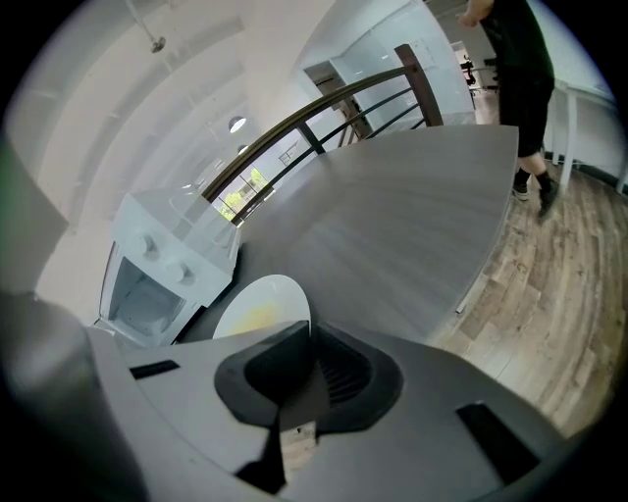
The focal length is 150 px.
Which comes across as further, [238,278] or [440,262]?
[238,278]

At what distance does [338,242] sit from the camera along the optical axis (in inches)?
7.18

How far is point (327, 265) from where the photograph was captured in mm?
169

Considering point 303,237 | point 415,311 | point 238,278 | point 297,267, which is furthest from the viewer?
point 238,278

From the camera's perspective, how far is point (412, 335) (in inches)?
3.07

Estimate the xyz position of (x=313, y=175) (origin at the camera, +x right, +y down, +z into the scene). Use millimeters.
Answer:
(4, -260, 479)

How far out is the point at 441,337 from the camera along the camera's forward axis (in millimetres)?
66

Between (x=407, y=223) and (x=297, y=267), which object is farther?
(x=297, y=267)

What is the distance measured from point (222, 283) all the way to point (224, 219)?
0.952 ft

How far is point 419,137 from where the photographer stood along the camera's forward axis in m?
0.227

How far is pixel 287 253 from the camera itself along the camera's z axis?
0.244 metres

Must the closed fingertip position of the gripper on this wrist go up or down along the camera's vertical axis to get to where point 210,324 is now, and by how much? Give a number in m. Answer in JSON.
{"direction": "down", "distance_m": 0.101}

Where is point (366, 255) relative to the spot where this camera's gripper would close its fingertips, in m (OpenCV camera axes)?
(0.061, -0.049, 0.037)

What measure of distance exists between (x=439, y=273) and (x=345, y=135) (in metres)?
3.215

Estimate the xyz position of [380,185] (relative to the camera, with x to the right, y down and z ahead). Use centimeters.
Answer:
(10.3, -10.0, 20.4)

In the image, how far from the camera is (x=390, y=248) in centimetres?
13.1

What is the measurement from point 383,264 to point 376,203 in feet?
0.320

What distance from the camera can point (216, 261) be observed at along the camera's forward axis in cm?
26.0

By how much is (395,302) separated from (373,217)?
0.356ft

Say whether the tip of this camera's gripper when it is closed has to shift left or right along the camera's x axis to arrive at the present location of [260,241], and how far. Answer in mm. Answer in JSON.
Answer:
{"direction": "left", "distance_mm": 124}

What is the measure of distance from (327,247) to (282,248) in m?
0.106

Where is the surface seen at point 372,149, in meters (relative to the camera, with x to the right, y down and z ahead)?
(0.157, -0.266, 0.327)

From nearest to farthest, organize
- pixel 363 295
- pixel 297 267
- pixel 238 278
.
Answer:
pixel 363 295, pixel 297 267, pixel 238 278

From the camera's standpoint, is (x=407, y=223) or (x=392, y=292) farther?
(x=407, y=223)

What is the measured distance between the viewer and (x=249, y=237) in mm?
458

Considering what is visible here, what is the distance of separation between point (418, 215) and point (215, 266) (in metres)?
0.318

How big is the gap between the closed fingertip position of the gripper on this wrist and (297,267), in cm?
10.1
